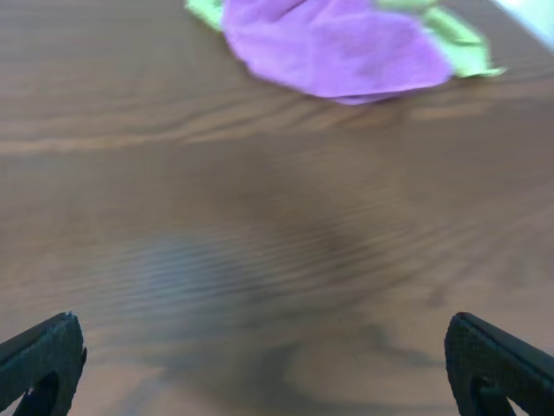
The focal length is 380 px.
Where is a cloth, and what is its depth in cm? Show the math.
Position in the image: (343, 51)
Endpoints: (233, 52), (439, 52)
Span in the image = 439 - 233 = 206 px
Real span: about 19.8 cm
Distance from the camera = focal length * real span / span in the image = 380 * 19.8 / 206 = 36.5 cm
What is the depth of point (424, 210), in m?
0.307
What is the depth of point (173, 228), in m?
0.272
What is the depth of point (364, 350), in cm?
23.6
